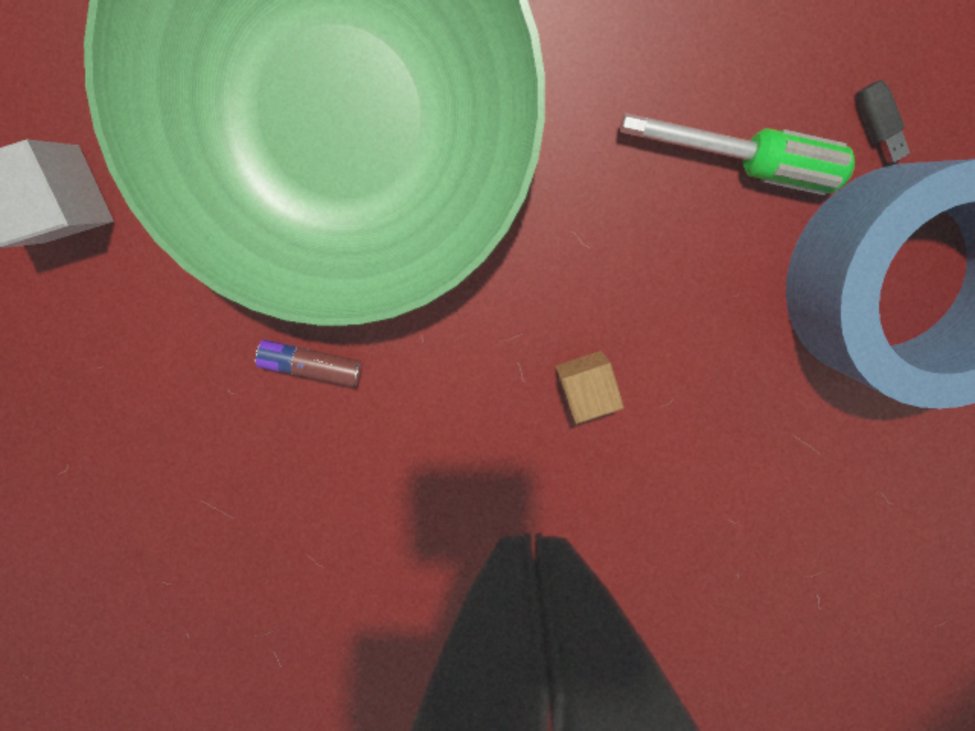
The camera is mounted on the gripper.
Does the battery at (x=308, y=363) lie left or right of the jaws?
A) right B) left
B
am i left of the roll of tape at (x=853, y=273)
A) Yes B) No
A
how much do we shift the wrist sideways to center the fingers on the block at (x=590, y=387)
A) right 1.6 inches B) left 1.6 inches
A
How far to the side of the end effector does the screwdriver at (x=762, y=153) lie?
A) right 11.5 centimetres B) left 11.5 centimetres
A
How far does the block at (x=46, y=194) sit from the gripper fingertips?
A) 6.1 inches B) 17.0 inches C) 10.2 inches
C
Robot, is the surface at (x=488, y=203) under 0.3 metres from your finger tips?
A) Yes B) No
A
